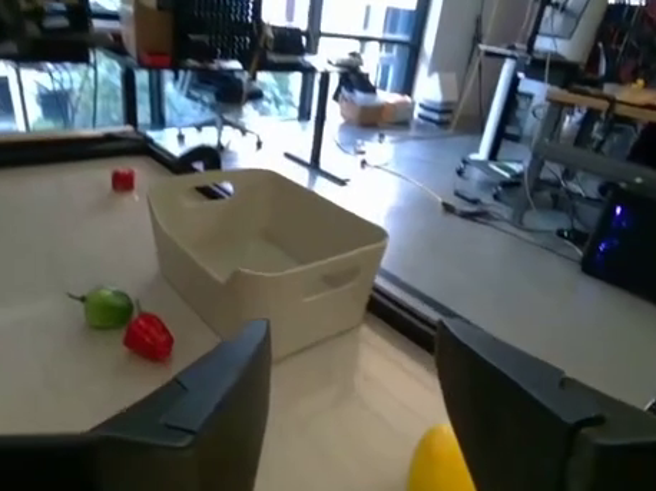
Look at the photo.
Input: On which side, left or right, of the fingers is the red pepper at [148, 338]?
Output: Left
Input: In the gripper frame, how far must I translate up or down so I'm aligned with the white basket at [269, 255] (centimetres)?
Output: Down by 11.1 centimetres
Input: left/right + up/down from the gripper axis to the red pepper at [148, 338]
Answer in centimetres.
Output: Left by 13.0 centimetres, down by 11.1 centimetres
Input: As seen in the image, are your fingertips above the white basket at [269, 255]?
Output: No
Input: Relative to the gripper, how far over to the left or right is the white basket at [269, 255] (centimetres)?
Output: Left by 6.2 centimetres
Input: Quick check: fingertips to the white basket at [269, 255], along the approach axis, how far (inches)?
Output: 14.0 inches
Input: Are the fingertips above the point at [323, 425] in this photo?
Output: Yes
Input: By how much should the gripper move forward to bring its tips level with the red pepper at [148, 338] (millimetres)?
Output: 188 millimetres
